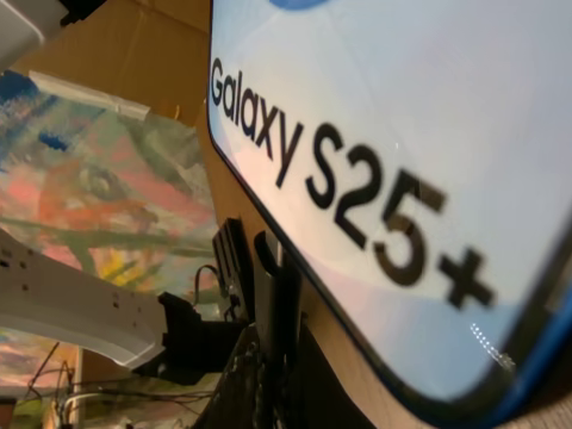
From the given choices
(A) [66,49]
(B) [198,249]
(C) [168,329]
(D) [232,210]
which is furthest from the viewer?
(B) [198,249]

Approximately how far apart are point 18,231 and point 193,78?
2.129ft

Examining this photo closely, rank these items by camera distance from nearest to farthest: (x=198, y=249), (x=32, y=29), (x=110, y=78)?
1. (x=32, y=29)
2. (x=110, y=78)
3. (x=198, y=249)

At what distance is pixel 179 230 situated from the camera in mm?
1181

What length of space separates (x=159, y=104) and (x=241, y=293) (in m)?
0.52

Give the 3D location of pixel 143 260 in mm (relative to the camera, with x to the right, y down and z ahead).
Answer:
(-467, 150, 1247)

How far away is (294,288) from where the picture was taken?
0.07 m

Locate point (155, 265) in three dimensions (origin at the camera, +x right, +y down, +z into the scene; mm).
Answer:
(-438, 170, 1278)

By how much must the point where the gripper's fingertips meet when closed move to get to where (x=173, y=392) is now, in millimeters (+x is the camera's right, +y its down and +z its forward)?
(-120, 163, 327)

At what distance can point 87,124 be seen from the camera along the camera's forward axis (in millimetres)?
833

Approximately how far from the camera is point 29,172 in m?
0.88

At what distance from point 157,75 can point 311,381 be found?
83.6 centimetres

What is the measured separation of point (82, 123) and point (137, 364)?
64.2 centimetres

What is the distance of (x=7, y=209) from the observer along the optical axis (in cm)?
93.8

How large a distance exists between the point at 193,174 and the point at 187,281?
0.51m

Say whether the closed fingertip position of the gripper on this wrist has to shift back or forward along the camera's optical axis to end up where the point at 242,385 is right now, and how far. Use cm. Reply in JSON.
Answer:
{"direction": "back", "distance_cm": 2.7}

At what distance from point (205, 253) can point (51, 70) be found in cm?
73.1

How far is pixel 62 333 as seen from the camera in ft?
1.08

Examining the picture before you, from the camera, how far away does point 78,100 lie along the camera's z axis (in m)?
0.79

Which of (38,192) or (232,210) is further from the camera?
(38,192)

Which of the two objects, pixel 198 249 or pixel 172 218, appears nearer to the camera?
pixel 172 218

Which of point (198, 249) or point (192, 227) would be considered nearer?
point (192, 227)

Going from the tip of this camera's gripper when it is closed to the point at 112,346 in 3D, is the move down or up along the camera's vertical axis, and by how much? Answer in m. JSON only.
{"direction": "down", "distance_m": 0.092}

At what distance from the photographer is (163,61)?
2.544 feet

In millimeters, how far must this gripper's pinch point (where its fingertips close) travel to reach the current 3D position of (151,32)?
780

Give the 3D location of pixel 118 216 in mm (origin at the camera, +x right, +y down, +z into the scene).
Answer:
(-474, 5, 1071)

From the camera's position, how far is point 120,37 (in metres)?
0.71
